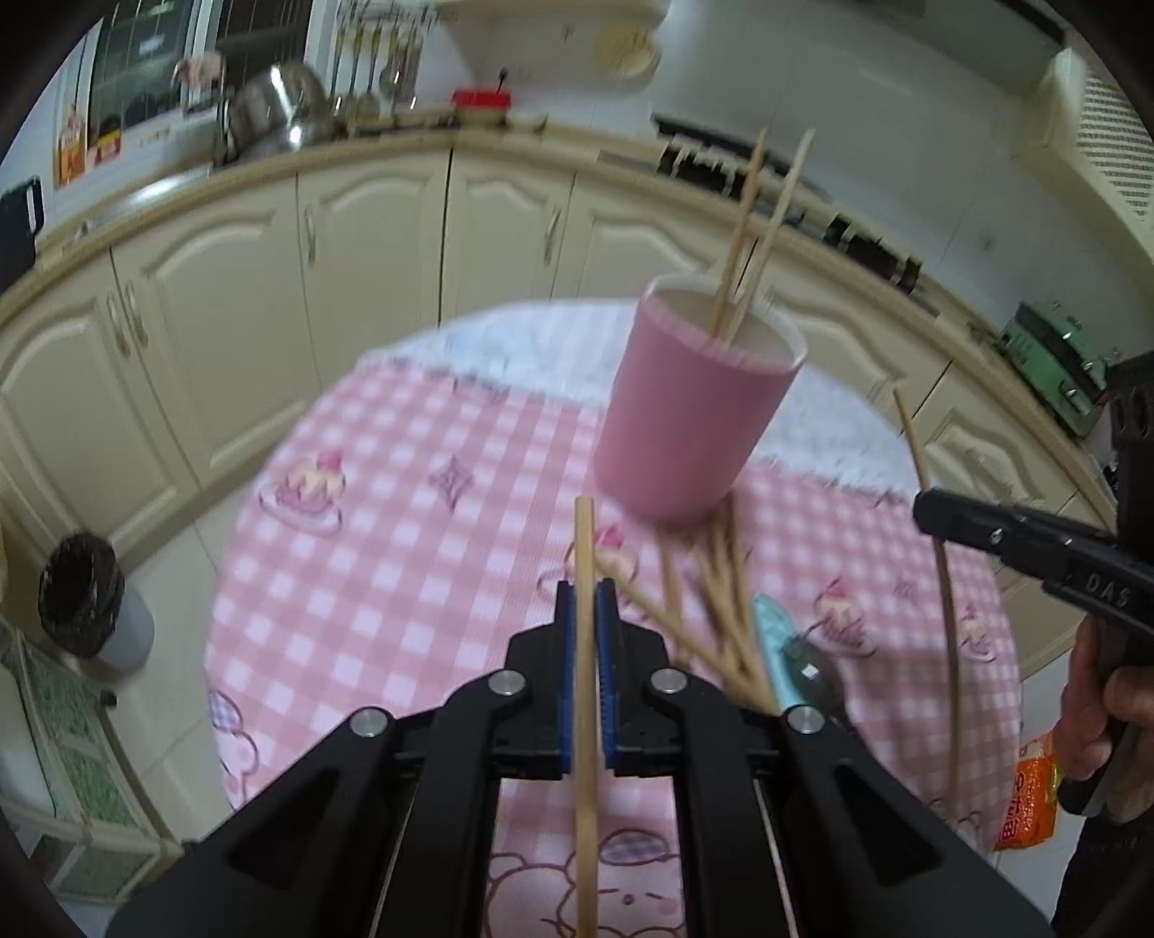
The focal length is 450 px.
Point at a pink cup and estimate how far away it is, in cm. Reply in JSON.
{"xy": [694, 402], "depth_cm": 18.1}
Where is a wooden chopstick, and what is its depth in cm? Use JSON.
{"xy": [943, 568], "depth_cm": 14.0}
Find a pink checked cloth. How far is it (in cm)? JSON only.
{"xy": [406, 532], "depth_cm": 20.5}
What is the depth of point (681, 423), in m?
0.191
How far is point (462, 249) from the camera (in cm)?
105.6
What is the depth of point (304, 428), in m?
0.234
